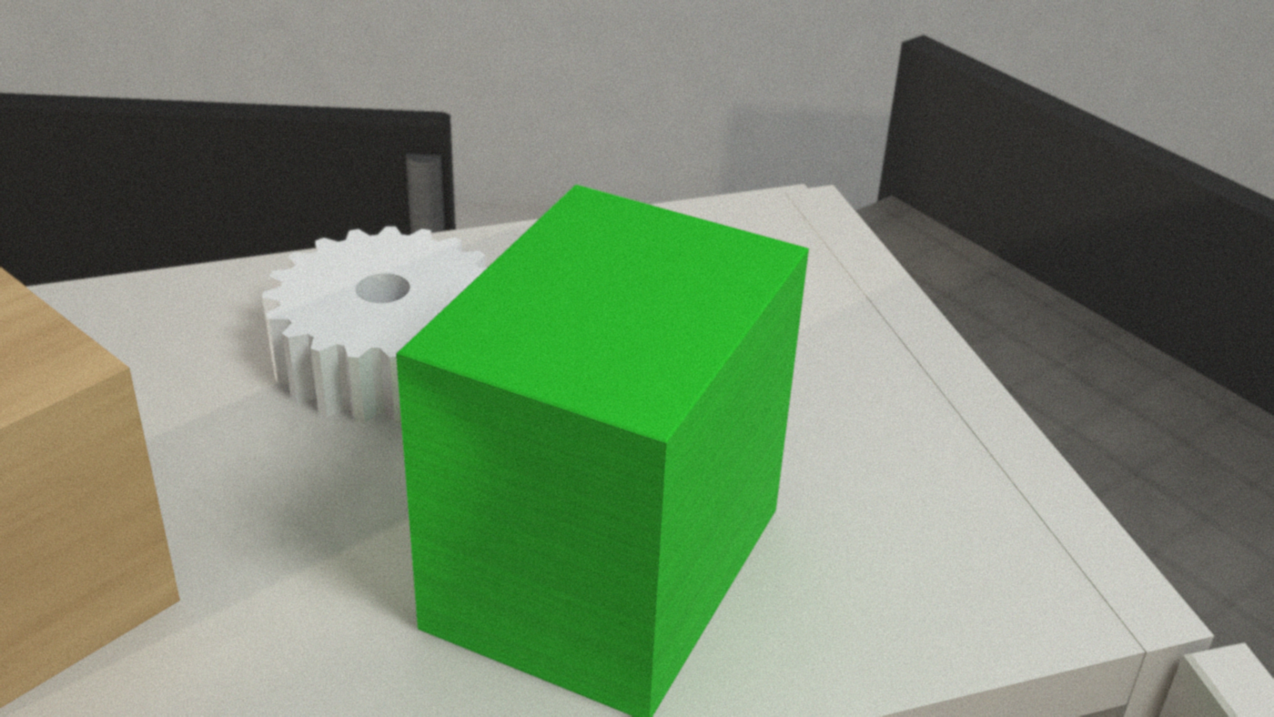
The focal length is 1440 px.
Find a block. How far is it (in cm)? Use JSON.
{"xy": [599, 441], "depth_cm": 23.1}
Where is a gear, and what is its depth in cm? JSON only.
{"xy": [358, 315], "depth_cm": 33.3}
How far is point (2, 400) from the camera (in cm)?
24.2
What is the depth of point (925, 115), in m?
0.901
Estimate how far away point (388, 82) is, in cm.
255.2
